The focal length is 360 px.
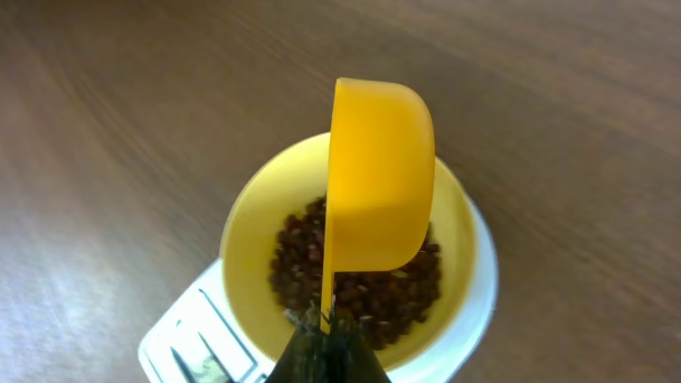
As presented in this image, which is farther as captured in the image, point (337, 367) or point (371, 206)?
point (371, 206)

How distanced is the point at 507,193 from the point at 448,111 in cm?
8.1

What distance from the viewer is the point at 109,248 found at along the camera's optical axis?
30.1 cm

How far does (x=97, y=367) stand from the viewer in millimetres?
253

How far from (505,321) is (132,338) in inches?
9.98

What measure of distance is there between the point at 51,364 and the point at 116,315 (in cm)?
5.7

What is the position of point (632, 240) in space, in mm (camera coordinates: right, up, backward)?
(174, -29, -218)

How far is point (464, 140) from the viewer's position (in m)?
0.275

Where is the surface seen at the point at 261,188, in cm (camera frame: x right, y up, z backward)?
(-4.3, 0.2, -19.6)

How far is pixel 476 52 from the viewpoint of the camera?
0.313m

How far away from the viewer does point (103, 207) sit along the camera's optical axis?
0.323 m

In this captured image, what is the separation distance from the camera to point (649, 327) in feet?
0.645

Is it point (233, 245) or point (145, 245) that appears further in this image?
point (145, 245)

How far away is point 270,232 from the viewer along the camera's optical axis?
0.204m

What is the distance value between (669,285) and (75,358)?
1.276 feet

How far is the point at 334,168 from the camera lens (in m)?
0.108

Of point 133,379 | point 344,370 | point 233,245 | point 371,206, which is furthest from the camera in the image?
point 133,379

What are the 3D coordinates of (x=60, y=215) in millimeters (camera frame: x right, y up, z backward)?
(-261, -22, -331)

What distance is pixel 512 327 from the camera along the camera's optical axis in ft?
0.689

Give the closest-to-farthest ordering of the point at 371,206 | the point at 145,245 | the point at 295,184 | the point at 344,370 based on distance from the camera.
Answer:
the point at 344,370
the point at 371,206
the point at 295,184
the point at 145,245

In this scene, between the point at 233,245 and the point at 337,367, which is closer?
the point at 337,367

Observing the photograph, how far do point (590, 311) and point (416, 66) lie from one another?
22.4 cm

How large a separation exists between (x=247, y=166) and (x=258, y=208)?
0.121 meters
